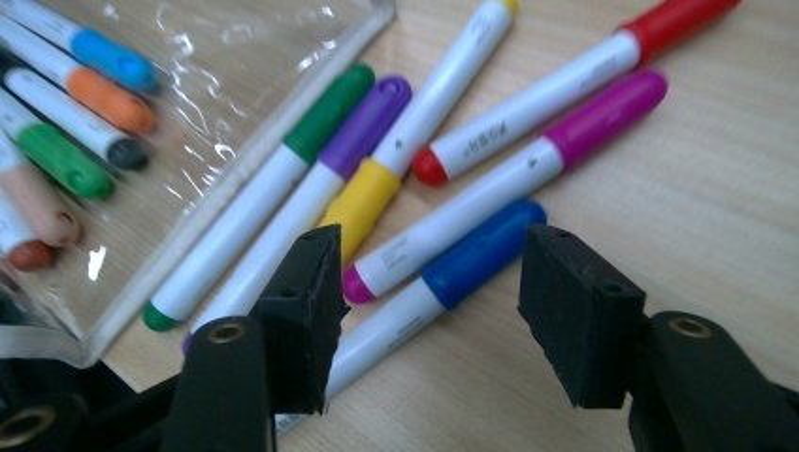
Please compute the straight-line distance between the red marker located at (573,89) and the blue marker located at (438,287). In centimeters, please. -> 8.7 centimeters
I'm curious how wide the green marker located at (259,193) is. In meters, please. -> 0.015 meters
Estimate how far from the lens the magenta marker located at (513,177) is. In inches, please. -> 5.6 inches
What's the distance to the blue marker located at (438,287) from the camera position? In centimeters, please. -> 13.7 centimeters
